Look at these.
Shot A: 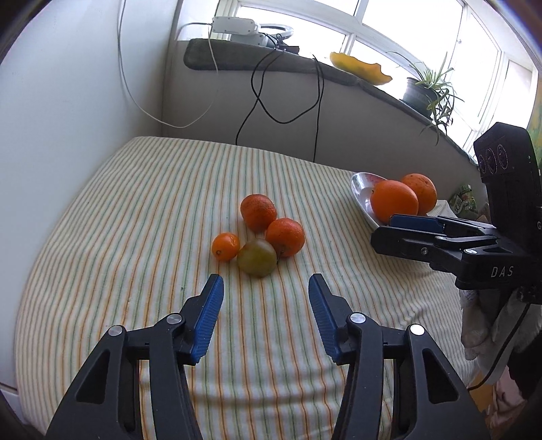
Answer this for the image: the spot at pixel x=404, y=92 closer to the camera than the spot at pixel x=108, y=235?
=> no
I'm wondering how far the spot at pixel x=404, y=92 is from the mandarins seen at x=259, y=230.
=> 28.9 inches
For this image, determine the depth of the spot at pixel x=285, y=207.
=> 9.8 inches
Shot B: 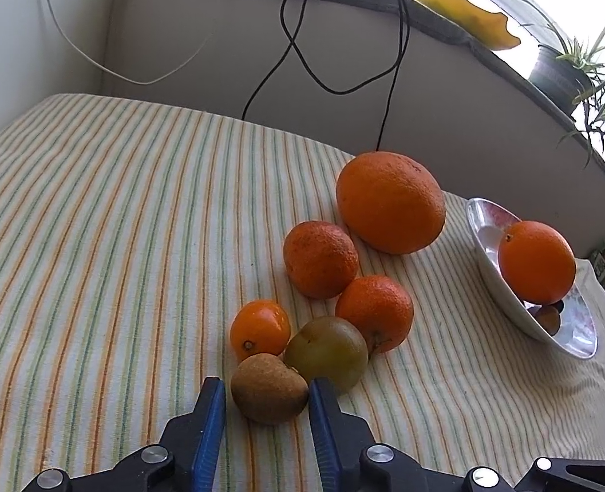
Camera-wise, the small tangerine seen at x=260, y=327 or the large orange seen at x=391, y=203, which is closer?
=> the small tangerine
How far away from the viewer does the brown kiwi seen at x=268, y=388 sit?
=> 4.2 inches
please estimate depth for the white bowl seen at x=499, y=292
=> 8.6 inches
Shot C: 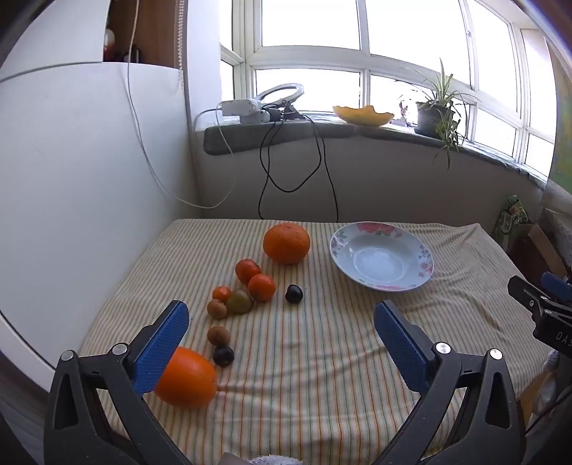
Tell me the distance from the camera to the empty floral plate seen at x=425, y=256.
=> 11.9 inches
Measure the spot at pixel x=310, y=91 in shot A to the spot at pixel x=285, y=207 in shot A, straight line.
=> 13.6 inches
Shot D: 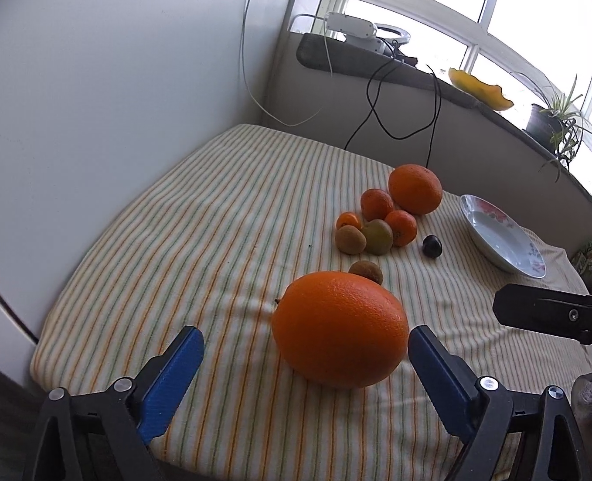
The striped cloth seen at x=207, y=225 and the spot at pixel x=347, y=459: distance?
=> 7.9 inches
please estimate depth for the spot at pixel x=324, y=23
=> 18.8 inches
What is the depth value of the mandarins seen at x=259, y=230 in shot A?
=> 8.1 inches
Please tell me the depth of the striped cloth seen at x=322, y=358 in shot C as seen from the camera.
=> 8.2 inches
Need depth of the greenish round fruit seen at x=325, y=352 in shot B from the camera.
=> 5.0 inches
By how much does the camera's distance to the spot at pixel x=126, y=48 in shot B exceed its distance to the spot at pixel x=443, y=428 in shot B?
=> 8.9 inches
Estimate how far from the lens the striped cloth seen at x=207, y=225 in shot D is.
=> 8.7 inches
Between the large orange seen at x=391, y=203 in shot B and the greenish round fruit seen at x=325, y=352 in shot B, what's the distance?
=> 3.9 inches
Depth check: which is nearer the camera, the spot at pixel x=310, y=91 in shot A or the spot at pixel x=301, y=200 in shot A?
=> the spot at pixel x=301, y=200 in shot A
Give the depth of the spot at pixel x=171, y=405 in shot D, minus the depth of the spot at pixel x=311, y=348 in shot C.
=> -5.9 inches
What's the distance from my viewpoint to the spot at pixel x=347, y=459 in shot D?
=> 4.1 inches
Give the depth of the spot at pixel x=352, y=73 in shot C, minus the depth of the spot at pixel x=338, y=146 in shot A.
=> 17.8 inches
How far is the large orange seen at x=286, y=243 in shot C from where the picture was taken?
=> 12.5 inches
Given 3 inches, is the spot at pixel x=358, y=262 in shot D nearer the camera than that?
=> no
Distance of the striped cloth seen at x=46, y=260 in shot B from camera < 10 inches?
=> yes
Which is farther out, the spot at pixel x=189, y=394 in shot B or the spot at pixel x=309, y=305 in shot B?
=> the spot at pixel x=309, y=305 in shot B
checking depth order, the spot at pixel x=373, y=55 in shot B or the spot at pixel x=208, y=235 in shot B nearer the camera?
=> the spot at pixel x=208, y=235 in shot B
